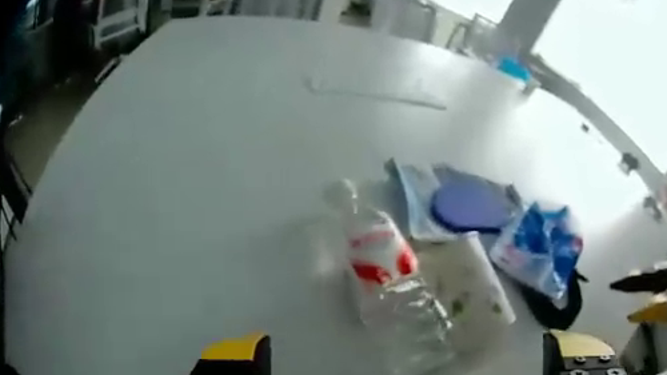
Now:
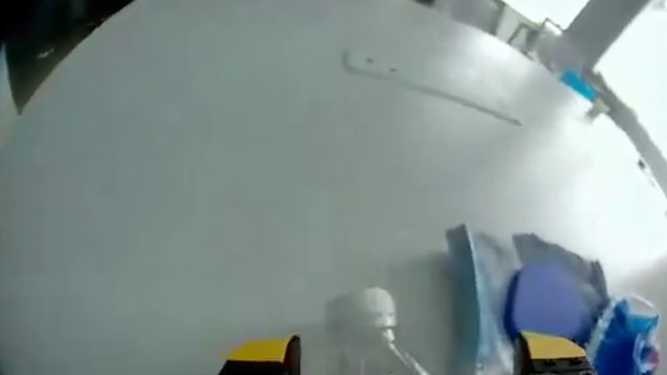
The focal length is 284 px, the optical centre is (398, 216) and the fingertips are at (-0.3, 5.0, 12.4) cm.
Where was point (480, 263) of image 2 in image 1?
[408, 180]
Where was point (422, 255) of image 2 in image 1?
[373, 183]
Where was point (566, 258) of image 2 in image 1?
[481, 182]
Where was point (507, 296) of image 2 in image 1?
[432, 200]
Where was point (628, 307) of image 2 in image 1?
[539, 207]
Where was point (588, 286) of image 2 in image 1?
[505, 199]
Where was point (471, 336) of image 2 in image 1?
[405, 217]
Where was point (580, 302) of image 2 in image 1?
[498, 208]
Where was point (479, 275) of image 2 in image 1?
[407, 186]
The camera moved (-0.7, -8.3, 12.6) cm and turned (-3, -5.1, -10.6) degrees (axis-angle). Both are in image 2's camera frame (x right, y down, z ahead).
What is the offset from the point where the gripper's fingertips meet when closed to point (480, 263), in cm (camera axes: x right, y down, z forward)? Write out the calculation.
Match in image 1: (408, 180)
Lens distortion: small
Without the rotation = (408, 180) rotated by (3, 5.1, 10.6) degrees = (441, 169)
Parallax in y = 169 − 263 = -94 px
Pixels from centre = 169 − 216 = -47 px
Depth = (focal length × move down − pixels from centre × move ahead) / parallax = (284 × (-8.3) − (-47) × 12.6) / (-94) = (-2357.2 − (-592.2)) / (-94) = -1765 / (-94) = 18.8 cm
Right of the camera ≈ 5.6 cm
Down from the camera ≈ 3.2 cm
From the fingertips = (right, down, depth) − fingertips = (5.6, 3.2, 18.8) − (-0.3, 5.0, 12.4) = (5.9, -1.8, 6.4) cm
Between the fingers? no
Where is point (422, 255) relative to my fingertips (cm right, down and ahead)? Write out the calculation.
Match in image 1: (373, 183)
Lens distortion: small
Without the rotation = (373, 183) rotated by (3, 5.1, 10.6) degrees = (406, 166)
Parallax in y = 166 − 255 = -89 px
Pixels from centre = 166 − 216 = -50 px
Depth = (focal length × move down − pixels from centre × move ahead) / parallax = (284 × (-8.3) − (-50) × 12.6) / (-89) = (-2357.2 − (-630)) / (-89) = -1727.2 / (-89) = 19.4 cm
Right of the camera = (x − centre x) × depth / focal length = (422 − 398) × 19.4 / 284 = 1.6 cm
Down from the camera = (y − centre y) × depth / focal length = (255 − 216) × 19.4 / 284 = 2.7 cm
From the fingertips = (right, down, depth) − fingertips = (1.6, 2.7, 19.4) − (-0.3, 5.0, 12.4) = (1.9, -2.3, 7.0) cm
Between the fingers? no
